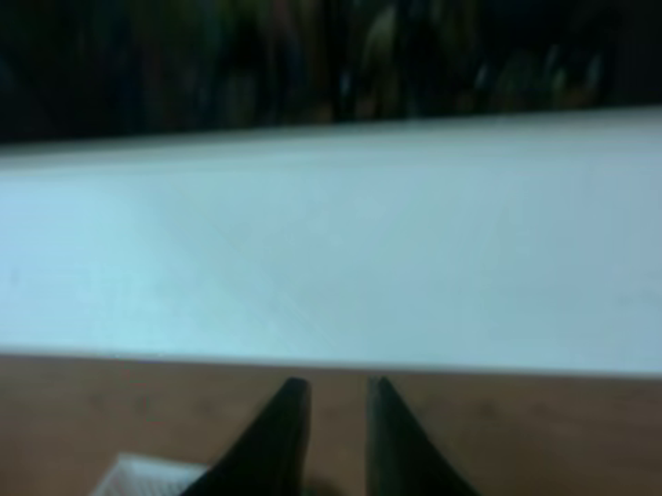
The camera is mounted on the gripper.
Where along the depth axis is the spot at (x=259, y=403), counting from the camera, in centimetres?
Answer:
70.3
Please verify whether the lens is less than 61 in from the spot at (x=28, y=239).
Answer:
Yep
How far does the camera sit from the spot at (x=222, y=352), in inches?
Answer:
30.4
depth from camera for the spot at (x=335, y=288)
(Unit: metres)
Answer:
0.666
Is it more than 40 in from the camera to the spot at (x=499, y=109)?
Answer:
Nope
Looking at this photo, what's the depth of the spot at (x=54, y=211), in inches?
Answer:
27.6
